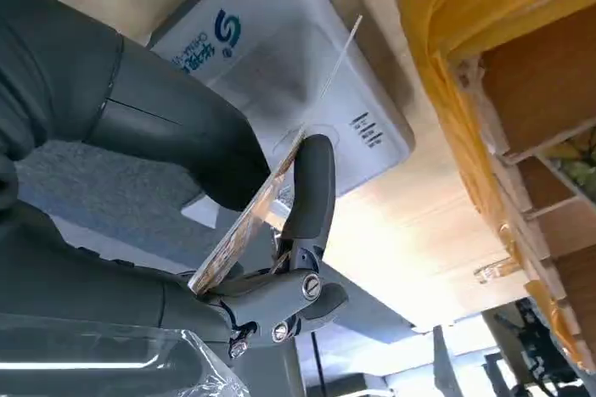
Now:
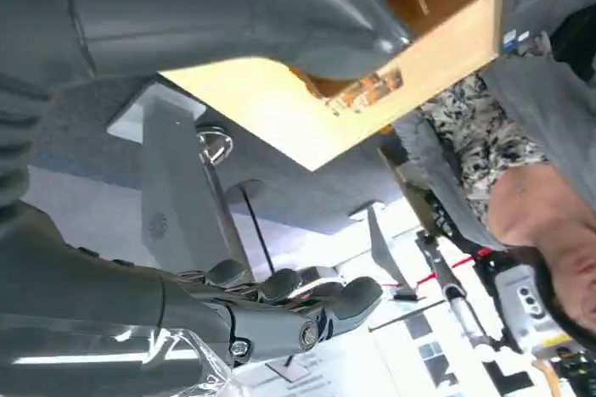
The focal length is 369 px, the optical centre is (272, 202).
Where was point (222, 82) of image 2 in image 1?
[357, 246]
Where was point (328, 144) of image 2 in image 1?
[455, 308]
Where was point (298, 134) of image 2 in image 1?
[425, 298]
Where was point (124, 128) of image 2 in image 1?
[198, 211]
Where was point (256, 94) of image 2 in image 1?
[395, 260]
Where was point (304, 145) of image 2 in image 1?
[426, 308]
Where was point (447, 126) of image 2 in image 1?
hidden
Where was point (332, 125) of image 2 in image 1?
[470, 291]
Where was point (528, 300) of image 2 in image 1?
out of view
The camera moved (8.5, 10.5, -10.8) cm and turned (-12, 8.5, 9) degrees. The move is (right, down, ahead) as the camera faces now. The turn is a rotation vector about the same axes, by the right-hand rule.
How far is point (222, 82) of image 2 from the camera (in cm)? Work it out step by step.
In image 1: (357, 246)
Lens distortion: small
Corrected for the turn = (357, 246) rotated by (12, -8.5, -9) degrees = (301, 159)
Disparity in x = 301 - 222 = 79 px
Pixels from centre = 301 - 272 = 29 px
Depth = (focal length × move right - pixels from centre × move ahead) / disparity = (369 × 8.5 - 29 × (-10.8)) / 79 = (3136.5 - (-313.2)) / 79 = 3449.7 / 79 = 43.7 cm
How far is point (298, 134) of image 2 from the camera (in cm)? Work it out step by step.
In image 1: (425, 298)
Lens distortion: small
Corrected for the turn = (425, 298) rotated by (12, -8.5, -9) degrees = (367, 197)
Disparity in x = 367 - 298 = 69 px
Pixels from centre = 367 - 272 = 95 px
Depth = (focal length × move right - pixels from centre × move ahead) / disparity = (369 × 8.5 - 95 × (-10.8)) / 69 = (3136.5 - (-1026)) / 69 = 4162.5 / 69 = 60.3 cm
